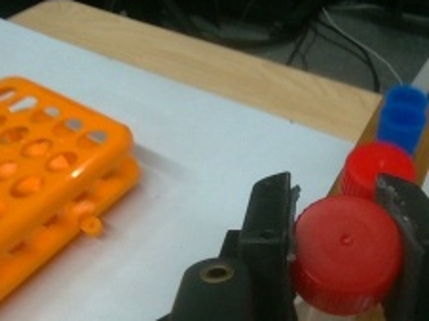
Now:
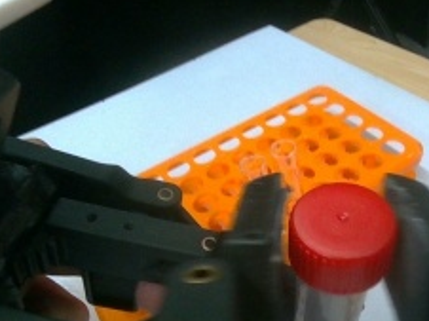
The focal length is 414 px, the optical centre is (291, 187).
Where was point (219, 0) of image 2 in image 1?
out of view
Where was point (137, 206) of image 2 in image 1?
out of view
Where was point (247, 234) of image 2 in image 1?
on the gripper
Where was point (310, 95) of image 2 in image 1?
out of view
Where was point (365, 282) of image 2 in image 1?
moved
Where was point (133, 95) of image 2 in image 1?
out of view
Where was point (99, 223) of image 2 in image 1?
out of view
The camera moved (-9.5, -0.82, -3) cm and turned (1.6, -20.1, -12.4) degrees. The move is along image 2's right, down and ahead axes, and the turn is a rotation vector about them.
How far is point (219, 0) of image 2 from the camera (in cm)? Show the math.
Match in image 1: out of view, so can't triangulate
Estimated depth ≈ 118.5 cm
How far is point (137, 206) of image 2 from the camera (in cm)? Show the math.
Match in image 1: out of view, so can't triangulate
Estimated depth ≈ 11.8 cm
